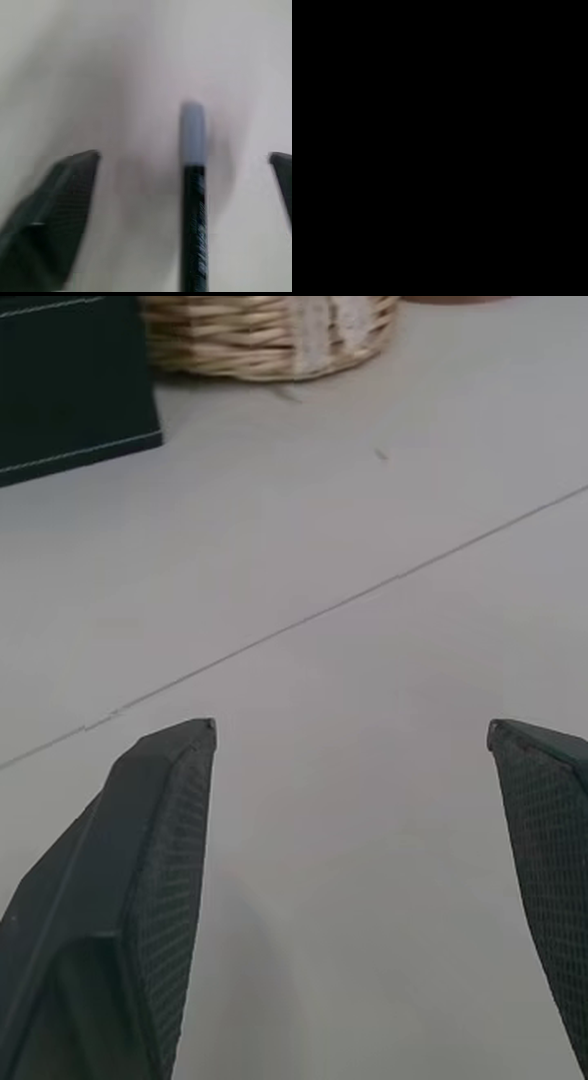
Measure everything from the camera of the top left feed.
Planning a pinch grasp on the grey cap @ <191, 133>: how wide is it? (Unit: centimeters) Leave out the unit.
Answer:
1.3
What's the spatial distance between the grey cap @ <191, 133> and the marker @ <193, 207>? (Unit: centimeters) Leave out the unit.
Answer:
3.8
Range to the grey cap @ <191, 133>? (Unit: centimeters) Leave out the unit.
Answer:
12.0
